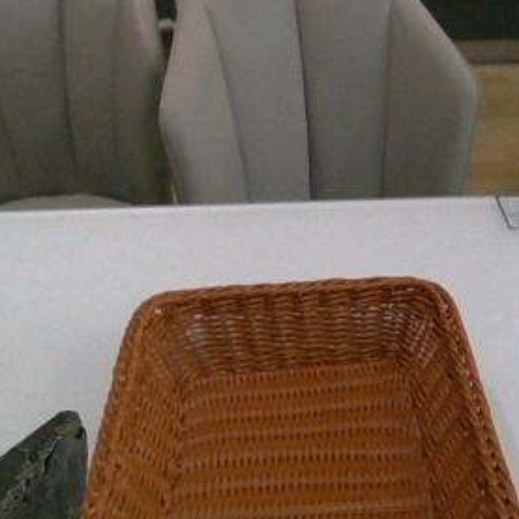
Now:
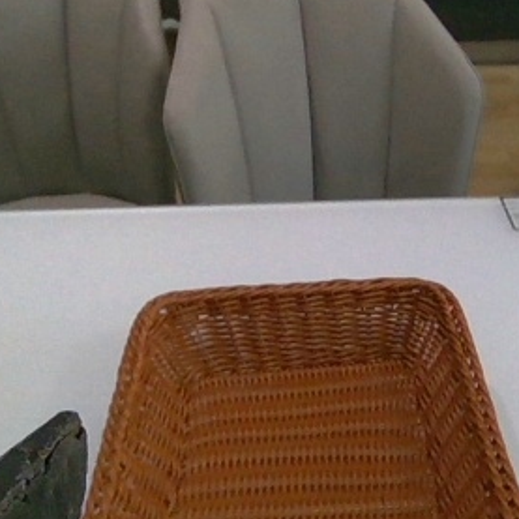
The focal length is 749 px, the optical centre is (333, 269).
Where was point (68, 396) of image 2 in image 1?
[64, 395]
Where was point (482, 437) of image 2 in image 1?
[477, 436]
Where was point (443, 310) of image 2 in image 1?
[438, 308]
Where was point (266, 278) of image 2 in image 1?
[262, 277]
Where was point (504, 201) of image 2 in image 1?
[500, 200]
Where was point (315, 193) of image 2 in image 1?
[312, 193]
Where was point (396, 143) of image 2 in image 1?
[392, 142]
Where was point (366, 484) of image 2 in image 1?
[361, 483]
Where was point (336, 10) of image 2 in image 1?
[331, 10]
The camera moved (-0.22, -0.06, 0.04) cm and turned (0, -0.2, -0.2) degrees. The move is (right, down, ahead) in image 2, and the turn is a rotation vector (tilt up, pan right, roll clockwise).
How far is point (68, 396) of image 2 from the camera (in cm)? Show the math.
Same point in image 1: (64, 395)
Lens distortion: small
Without the rotation = (64, 395) rotated by (0, 0.2, 0.2) degrees = (67, 394)
Shift in y = 394 − 396 = -2 px, too small to triangulate
Estimated depth ≈ 59.1 cm
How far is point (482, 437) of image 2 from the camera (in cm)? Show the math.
Same point in image 1: (477, 436)
Lens distortion: small
Without the rotation = (477, 436) rotated by (0, 0.2, 0.2) degrees = (479, 437)
Shift in x = 479 − 482 = -3 px, too small to triangulate
Estimated depth ≈ 45.9 cm
